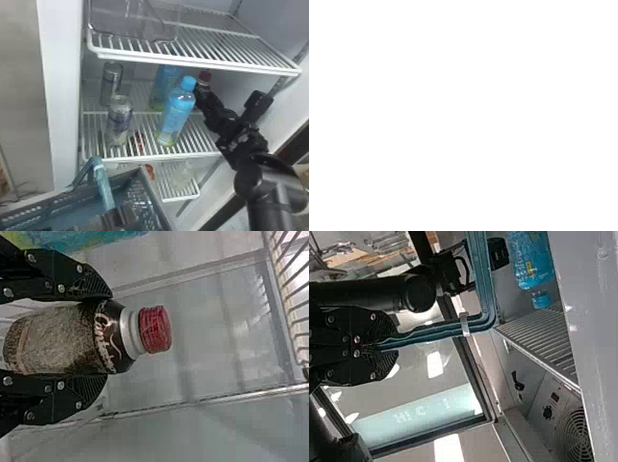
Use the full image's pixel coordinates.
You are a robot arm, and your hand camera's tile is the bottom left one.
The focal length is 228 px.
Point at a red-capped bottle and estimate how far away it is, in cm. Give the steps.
Pixel: (149, 329)
Opposite edges: (6, 337), (171, 337)
Size in pixels = 171 - 6 = 165 px
Real size: about 13.5 cm
Depth = focal length * real size / size in pixels = 228 * 13.5 / 165 = 18.7 cm
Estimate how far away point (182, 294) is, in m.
0.34
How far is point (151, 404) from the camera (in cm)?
33.7
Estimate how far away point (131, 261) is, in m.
0.35
